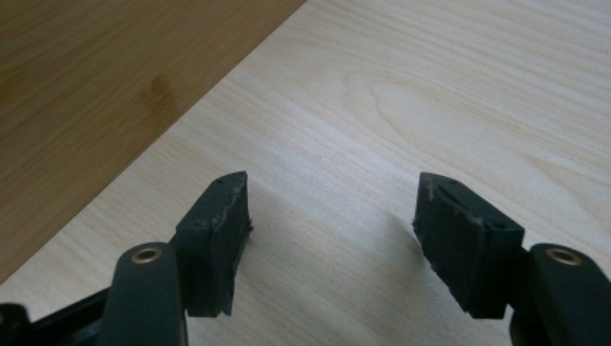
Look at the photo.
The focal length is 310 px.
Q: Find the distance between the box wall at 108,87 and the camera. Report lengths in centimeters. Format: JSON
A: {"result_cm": 9.6}
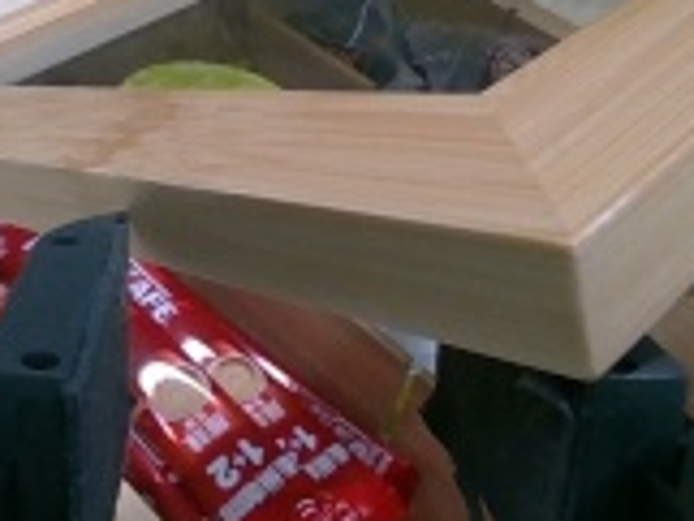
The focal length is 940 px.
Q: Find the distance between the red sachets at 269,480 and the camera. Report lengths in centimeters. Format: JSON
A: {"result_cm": 20.9}
